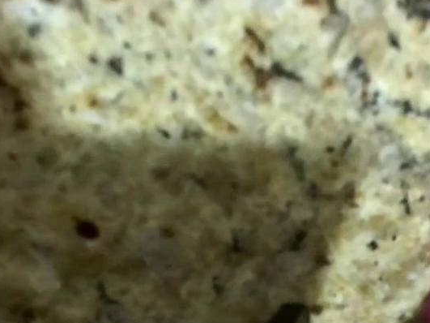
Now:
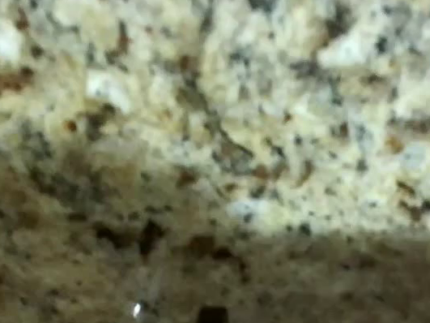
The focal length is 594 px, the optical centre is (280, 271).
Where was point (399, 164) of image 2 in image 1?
[251, 2]
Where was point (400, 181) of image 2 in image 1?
[249, 27]
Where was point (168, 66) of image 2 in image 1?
out of view
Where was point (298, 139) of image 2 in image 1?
out of view
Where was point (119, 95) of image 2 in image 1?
out of view
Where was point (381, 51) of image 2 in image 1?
out of view
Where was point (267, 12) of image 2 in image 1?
out of view
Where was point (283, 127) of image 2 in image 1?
out of view
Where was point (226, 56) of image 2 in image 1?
out of view
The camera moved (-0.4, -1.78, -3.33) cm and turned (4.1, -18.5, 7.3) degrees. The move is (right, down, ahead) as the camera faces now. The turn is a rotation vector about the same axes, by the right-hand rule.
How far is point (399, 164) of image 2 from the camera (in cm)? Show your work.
In image 1: (251, 2)
Lens distortion: small
Corrected for the turn = (251, 2) rotated by (-4.1, 18.5, -7.3) degrees = (412, 39)
Disparity in y = 39 − 164 = -125 px
Pixels from centre = 39 − 271 = -232 px
Depth = (focal length × move down − pixels from centre × move ahead) ÷ disparity = (594 × (-1.78) − (-232) × (-3.33)) ÷ (-125) = (-1057.32 − 772.56) ÷ (-125) = -1829.88 ÷ (-125) = 14.6 cm
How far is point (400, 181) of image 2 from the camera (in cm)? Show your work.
In image 1: (249, 27)
Lens distortion: small
Corrected for the turn = (249, 27) rotated by (-4.1, 18.5, -7.3) degrees = (414, 63)
Disparity in y = 63 − 181 = -118 px
Pixels from centre = 63 − 271 = -208 px
Depth = (focal length × move down − pixels from centre × move ahead) ÷ disparity = (594 × (-1.78) − (-208) × (-3.33)) ÷ (-118) = (-1057.32 − 692.64) ÷ (-118) = -1749.96 ÷ (-118) = 14.8 cm
